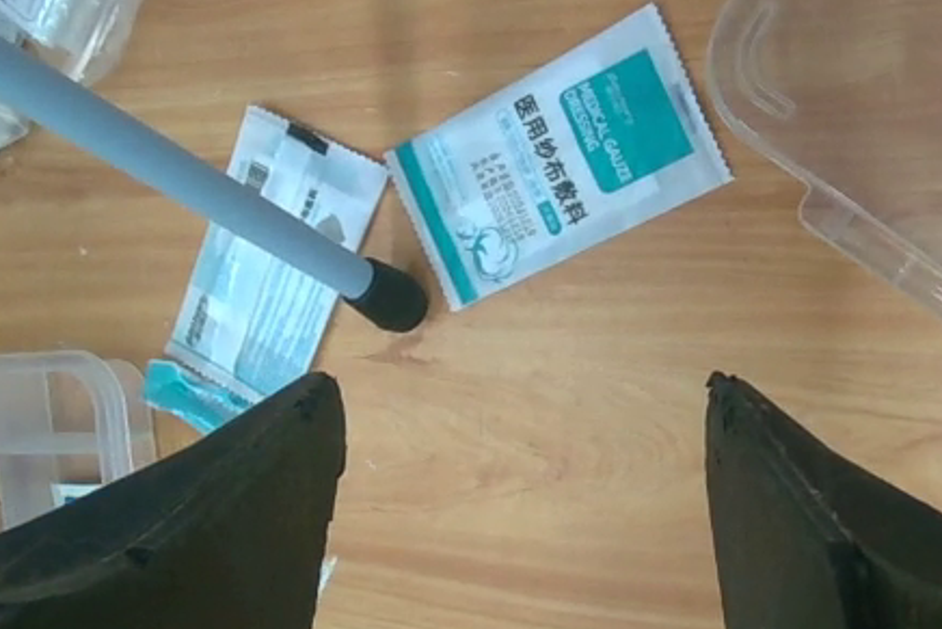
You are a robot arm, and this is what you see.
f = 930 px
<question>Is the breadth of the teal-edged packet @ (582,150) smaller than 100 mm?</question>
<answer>Yes</answer>
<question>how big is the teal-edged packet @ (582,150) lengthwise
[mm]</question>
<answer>103 mm</answer>
